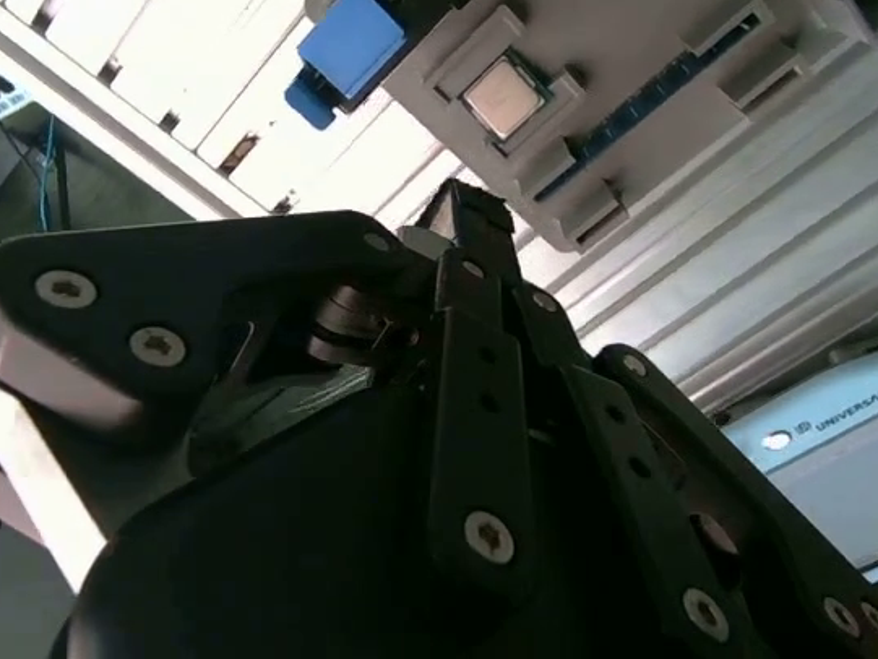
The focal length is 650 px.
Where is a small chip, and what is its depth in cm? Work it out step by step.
Pixel: (503, 98)
Opposite edges: (480, 122), (526, 76)
Span in the image = √((526 - 480)² + (122 - 76)²) = 65 px
True span ≈ 3.3 cm
Distance from the camera = focal length × true span / span in the image = 650 × 3.3 / 65 = 33.0 cm
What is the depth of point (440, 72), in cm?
32.9
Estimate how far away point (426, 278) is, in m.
0.118
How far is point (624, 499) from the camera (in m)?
0.077
